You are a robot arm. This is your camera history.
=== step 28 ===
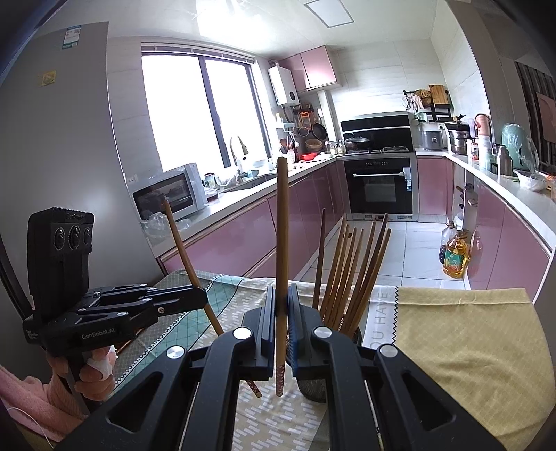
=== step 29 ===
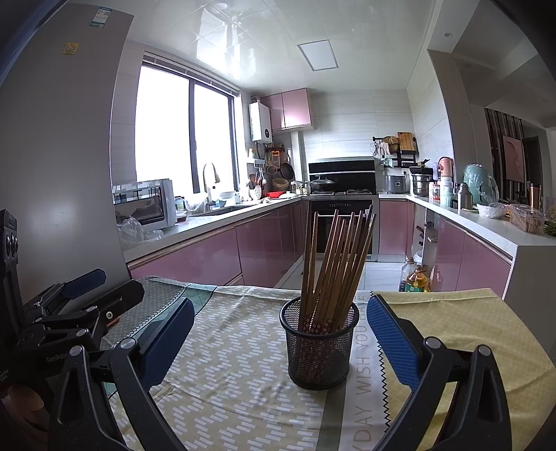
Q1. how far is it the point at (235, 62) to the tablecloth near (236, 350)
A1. 7.7 feet.

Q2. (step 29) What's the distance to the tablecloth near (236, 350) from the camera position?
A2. 1.0 feet.

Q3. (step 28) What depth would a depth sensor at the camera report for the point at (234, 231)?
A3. 3.4 feet.

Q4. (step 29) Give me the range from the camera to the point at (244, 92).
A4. 7.3 feet.

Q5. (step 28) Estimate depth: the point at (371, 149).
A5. 7.0 feet.

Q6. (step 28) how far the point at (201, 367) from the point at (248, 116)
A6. 8.1 feet.

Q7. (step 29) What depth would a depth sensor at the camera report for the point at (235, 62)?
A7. 5.1 feet.

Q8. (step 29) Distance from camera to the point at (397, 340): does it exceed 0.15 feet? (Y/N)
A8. Y.

